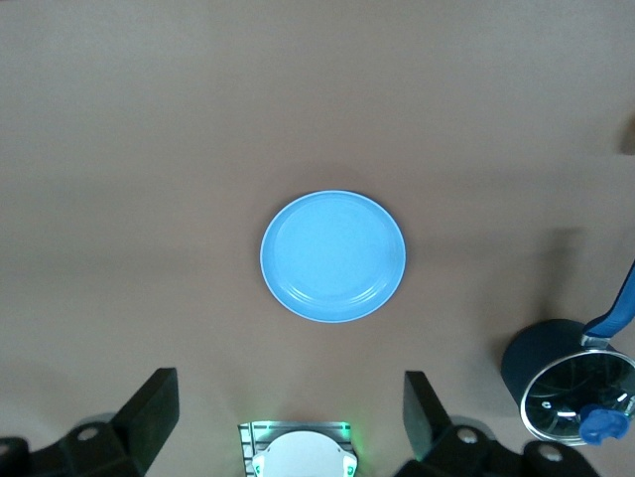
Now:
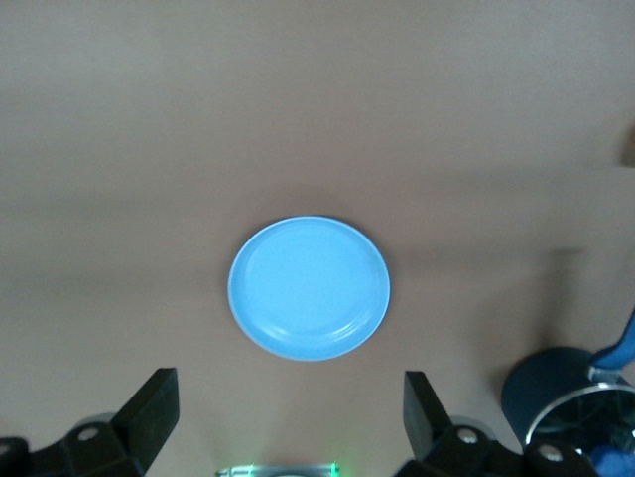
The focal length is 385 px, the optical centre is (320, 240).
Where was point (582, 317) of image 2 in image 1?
[579, 292]
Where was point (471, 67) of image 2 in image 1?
[488, 59]
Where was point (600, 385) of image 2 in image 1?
[591, 350]
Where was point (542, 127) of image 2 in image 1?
[549, 116]
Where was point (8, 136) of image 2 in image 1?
[69, 110]
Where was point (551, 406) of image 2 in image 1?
[545, 369]
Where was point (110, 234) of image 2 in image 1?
[155, 201]
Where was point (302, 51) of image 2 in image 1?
[336, 40]
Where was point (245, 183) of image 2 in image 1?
[279, 158]
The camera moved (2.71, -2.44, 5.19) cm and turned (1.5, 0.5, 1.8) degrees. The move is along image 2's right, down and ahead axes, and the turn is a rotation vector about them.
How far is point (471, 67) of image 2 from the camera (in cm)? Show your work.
Match in image 1: (488, 59)
Lens distortion: small
Corrected for the turn = (488, 59) rotated by (-1.5, -0.5, -1.8) degrees = (477, 67)
Parallax in x = 477 - 471 = 6 px, too small to triangulate
Depth by eye ≈ 40.7 cm
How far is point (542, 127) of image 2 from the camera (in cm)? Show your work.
Match in image 1: (549, 116)
Lens distortion: small
Corrected for the turn = (549, 116) rotated by (-1.5, -0.5, -1.8) degrees = (539, 121)
Parallax in y = 121 - 127 = -6 px, too small to triangulate
Depth by eye ≈ 42.7 cm
